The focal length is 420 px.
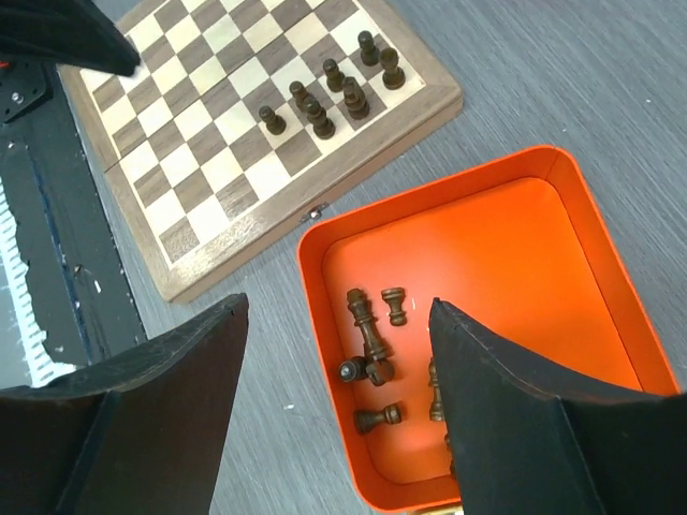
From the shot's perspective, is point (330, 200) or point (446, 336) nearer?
point (446, 336)

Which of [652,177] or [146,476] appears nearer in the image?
[146,476]

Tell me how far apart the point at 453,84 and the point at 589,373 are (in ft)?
0.73

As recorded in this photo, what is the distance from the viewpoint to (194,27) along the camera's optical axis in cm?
38.6

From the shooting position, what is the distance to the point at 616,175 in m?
0.29

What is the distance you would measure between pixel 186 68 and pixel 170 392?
0.37m

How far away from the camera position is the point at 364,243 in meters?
0.33

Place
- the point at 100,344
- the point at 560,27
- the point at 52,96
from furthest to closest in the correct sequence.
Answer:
1. the point at 52,96
2. the point at 100,344
3. the point at 560,27

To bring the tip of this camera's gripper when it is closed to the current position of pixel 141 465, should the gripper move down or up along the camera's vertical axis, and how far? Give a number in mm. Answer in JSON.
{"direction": "down", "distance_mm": 19}

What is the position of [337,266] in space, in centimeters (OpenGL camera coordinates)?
(-0.6, -0.7, -33.0)

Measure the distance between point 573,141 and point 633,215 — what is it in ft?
0.22

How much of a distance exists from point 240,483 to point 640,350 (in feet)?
0.95

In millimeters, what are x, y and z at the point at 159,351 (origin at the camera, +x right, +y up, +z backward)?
(-41, -21, -93)

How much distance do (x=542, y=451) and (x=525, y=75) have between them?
32.6 centimetres

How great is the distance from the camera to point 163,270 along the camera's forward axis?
0.35m

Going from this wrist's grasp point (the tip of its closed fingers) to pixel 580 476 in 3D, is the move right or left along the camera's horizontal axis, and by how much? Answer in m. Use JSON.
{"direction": "right", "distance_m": 0.036}

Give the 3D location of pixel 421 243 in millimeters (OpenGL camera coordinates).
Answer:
(57, 11, -317)

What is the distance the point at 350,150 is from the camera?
322mm

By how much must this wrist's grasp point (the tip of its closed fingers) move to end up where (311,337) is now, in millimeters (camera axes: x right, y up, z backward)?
(-23, -45, -179)

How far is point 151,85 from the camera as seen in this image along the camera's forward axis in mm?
387

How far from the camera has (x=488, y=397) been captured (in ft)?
0.29

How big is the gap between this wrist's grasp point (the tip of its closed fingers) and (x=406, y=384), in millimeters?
174

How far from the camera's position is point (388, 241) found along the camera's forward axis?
323 millimetres

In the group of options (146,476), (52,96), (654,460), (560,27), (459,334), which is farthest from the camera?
(52,96)

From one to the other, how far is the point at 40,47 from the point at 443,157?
0.841 feet

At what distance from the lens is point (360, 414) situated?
29.1 cm

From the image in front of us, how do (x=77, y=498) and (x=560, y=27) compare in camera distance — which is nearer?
(x=77, y=498)
